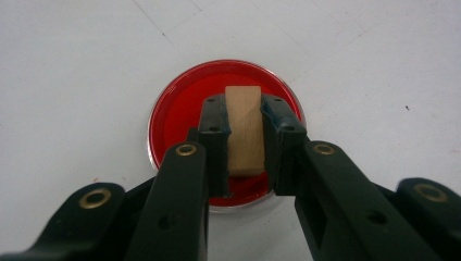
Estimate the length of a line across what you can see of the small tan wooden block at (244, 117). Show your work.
Actual size ≈ 4.0 cm
Edges: (243, 86), (247, 175)
Size in the image = √((247 − 243)² + (175 − 86)²) = 89 px
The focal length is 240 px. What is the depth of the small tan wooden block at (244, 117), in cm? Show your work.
Depth = focal length × actual size ÷ size in the image = 240 × 4.0 ÷ 89 = 10.8 cm
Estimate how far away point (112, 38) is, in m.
0.16
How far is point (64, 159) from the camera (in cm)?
13.3
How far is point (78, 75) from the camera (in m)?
0.15
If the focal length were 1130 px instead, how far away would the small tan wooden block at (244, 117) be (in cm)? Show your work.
Depth = focal length × actual size ÷ size in the image = 1130 × 4.0 ÷ 89 = 50.8 cm
